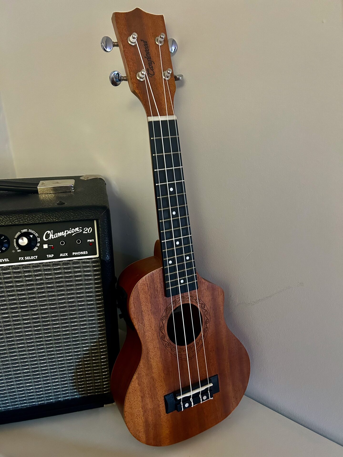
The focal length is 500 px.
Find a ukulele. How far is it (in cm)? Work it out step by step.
Position in the image: (168, 283)
Endpoints: (143, 11), (181, 440)
Size in the image = √((181 − 143)² + (440 − 11)²) = 431 px
Actual size ≈ 53.8 cm
Depth = focal length × actual size ÷ size in the image = 500 × 53.8 ÷ 431 = 62.4 cm
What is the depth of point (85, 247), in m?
0.604
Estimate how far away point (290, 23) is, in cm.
56.6
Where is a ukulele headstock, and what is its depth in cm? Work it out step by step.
Position in the image: (145, 59)
Endpoints: (130, 11), (162, 114)
Size in the image = √((162 − 130)² + (114 − 11)²) = 108 px
Actual size ≈ 13.4 cm
Depth = focal length × actual size ÷ size in the image = 500 × 13.4 ÷ 108 = 62.0 cm
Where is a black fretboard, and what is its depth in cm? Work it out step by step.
Position in the image: (172, 208)
Endpoints: (161, 120), (182, 292)
Size in the image = √((182 − 161)² + (292 − 120)²) = 173 px
Actual size ≈ 21.6 cm
Depth = focal length × actual size ÷ size in the image = 500 × 21.6 ÷ 173 = 62.4 cm
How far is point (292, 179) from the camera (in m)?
0.603
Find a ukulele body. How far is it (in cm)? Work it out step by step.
Position in the image: (160, 359)
Endpoints: (158, 241), (182, 440)
Size in the image = √((182 − 158)² + (440 − 241)²) = 200 px
Actual size ≈ 25.0 cm
Depth = focal length × actual size ÷ size in the image = 500 × 25.0 ÷ 200 = 62.5 cm
